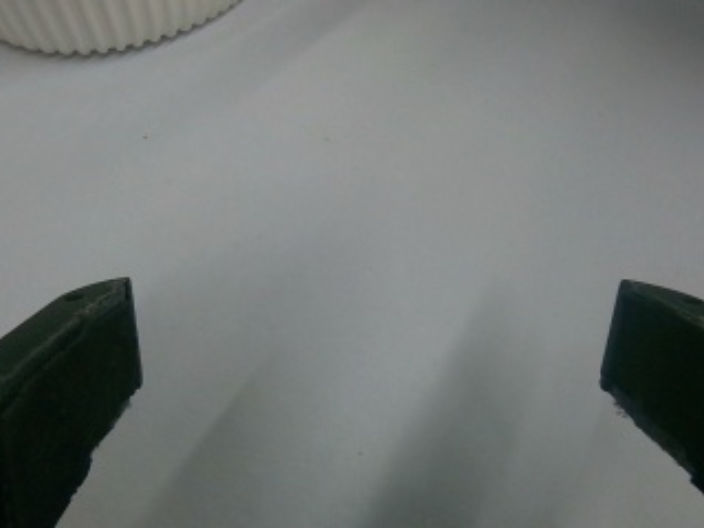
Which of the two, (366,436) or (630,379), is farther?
(366,436)

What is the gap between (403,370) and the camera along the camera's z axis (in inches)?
5.33

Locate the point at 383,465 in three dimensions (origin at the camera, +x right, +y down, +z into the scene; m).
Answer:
(0.008, 0.051, 0.121)

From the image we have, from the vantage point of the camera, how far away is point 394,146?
18.4 cm

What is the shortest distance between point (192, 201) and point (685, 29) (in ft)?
0.872

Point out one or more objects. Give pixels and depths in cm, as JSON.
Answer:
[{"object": "basket", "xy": [89, 25], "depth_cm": 17.9}]

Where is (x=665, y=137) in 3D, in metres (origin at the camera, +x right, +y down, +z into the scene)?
(0.130, -0.053, 0.204)

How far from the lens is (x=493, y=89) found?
21.1cm

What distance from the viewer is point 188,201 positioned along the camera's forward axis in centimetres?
15.9

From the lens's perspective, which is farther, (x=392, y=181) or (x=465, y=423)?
(x=392, y=181)

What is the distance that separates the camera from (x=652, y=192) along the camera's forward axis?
7.30 inches

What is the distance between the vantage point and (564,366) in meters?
0.142

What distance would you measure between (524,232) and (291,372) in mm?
94

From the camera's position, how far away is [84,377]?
0.225 ft

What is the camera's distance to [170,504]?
110 millimetres

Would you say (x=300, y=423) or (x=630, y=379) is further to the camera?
(x=300, y=423)

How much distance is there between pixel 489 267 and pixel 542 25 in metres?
0.158

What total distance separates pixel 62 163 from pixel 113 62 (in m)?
0.059
